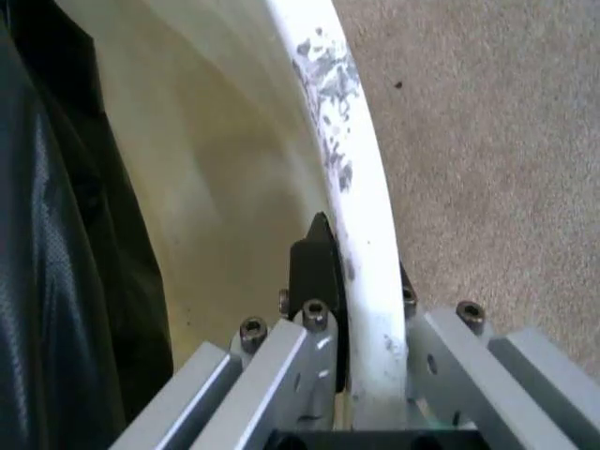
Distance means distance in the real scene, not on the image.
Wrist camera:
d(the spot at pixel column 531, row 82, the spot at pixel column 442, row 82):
3.3 inches
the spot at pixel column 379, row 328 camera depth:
3.3 inches
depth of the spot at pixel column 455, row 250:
12.6 inches
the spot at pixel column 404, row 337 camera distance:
3.3 inches
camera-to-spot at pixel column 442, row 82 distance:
12.5 inches
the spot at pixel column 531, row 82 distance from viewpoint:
11.9 inches
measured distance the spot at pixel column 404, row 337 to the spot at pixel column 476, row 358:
0.8 inches
